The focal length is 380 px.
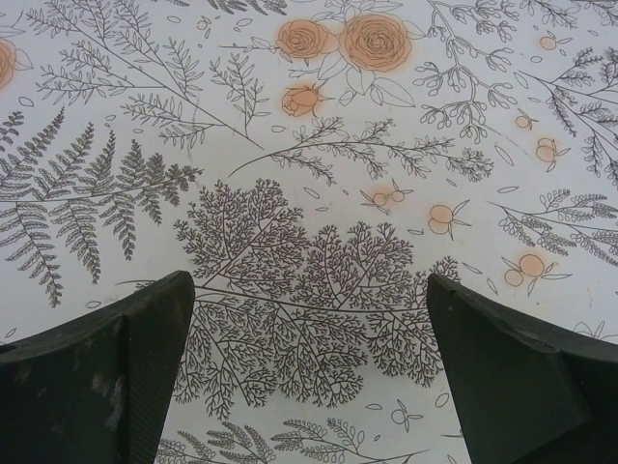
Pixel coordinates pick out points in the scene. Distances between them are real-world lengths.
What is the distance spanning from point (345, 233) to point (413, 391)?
0.076 metres

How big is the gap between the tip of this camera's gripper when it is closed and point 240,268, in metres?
0.041

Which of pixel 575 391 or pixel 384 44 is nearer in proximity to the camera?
pixel 575 391

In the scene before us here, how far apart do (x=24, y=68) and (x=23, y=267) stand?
11.1 cm

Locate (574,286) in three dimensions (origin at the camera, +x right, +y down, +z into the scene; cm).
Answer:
(12.6, 2.5, 17.5)

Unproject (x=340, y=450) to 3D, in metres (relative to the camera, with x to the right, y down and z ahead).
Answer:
(0.015, 0.091, 0.156)

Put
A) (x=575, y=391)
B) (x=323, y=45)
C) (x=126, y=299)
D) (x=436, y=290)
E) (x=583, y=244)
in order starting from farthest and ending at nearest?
1. (x=323, y=45)
2. (x=583, y=244)
3. (x=436, y=290)
4. (x=126, y=299)
5. (x=575, y=391)

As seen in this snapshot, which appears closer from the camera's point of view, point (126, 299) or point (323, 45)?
point (126, 299)

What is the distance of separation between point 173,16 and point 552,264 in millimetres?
240

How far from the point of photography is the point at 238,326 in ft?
0.555

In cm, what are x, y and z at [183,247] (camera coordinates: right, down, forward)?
(-5.7, 0.7, 17.8)

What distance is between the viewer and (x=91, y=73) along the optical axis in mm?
203

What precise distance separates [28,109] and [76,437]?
19.2cm

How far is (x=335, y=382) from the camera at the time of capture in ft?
0.536

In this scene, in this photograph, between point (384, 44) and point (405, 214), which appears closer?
point (405, 214)

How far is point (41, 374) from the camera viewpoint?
60 millimetres

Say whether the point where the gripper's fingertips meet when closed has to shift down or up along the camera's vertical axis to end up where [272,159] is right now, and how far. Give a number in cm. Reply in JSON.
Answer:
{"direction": "up", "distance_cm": 5.6}

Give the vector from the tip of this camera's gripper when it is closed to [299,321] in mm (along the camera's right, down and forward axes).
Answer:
(-4, 21, 21)

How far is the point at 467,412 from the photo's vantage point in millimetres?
114

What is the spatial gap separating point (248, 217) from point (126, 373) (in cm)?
10.3

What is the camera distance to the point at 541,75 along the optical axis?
206 millimetres

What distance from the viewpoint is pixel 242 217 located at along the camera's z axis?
183 millimetres

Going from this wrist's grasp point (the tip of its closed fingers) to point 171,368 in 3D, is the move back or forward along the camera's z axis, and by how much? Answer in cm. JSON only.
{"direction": "back", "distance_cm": 2.7}

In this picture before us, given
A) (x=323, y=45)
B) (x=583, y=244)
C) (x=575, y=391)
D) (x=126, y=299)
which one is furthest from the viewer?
(x=323, y=45)

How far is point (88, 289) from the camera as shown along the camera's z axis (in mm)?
173

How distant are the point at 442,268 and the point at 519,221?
4.6 cm

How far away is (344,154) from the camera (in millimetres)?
192
